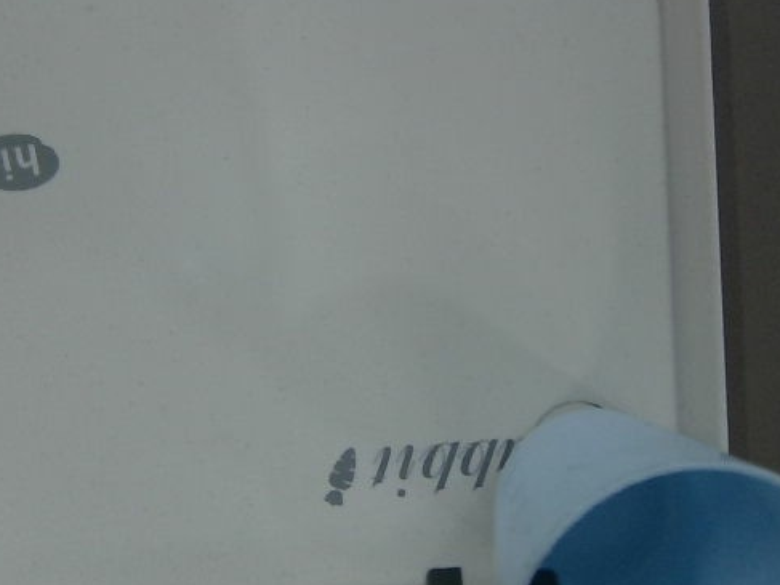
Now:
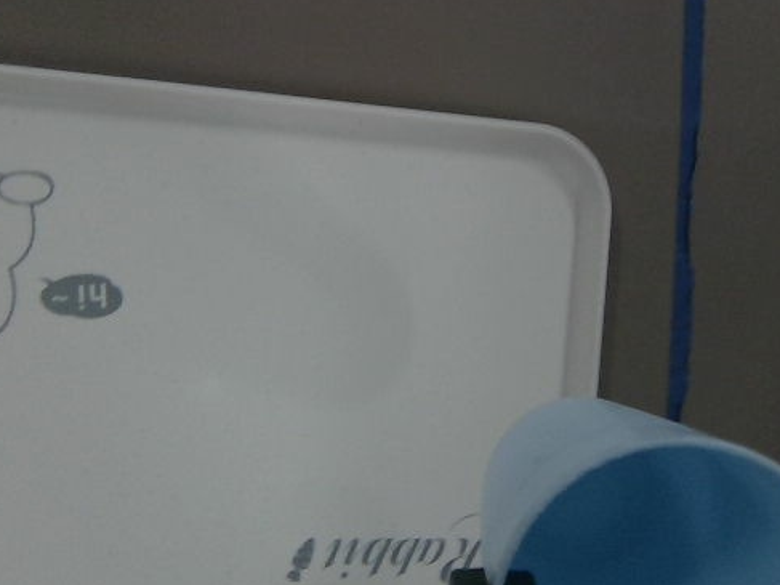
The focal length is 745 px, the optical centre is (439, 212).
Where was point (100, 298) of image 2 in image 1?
[30, 164]
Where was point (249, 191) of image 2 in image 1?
[205, 3]
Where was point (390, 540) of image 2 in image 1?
[456, 445]
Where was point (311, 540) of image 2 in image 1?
[351, 451]
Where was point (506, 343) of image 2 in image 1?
[581, 174]
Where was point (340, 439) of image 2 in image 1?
[369, 322]
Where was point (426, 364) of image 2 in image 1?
[474, 212]
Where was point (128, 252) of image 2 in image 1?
[59, 100]
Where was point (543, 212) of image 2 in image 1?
out of view
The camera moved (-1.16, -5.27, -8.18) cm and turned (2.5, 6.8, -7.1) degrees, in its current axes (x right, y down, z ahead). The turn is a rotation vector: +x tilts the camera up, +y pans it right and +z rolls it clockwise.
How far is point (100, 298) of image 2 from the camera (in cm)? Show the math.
Match in image 1: (30, 164)
Lens distortion: small
Corrected for the turn = (30, 164) rotated by (-2.5, -6.8, 7.1) degrees = (-84, 135)
Parallax in x = -84 - 100 = -184 px
Pixels from centre = -84 - 439 = -523 px
Depth = (focal length * move right - pixels from centre * move ahead) / parallax = (745 * (-1.16) - (-523) * (-8.18)) / (-184) = (-864.2 - 4278.14) / (-184) = -5142.34 / (-184) = 27.9 cm
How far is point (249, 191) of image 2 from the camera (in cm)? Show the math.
Match in image 1: (205, 3)
Lens distortion: small
Corrected for the turn = (205, 3) rotated by (-2.5, -6.8, 7.1) degrees = (135, -4)
Parallax in y = -4 - 191 = -195 px
Pixels from centre = -4 - 212 = -216 px
Depth = (focal length * move down - pixels from centre * move ahead) / parallax = (745 * (-5.27) - (-216) * (-8.18)) / (-195) = (-3926.15 - 1766.88) / (-195) = -5693.03 / (-195) = 29.2 cm
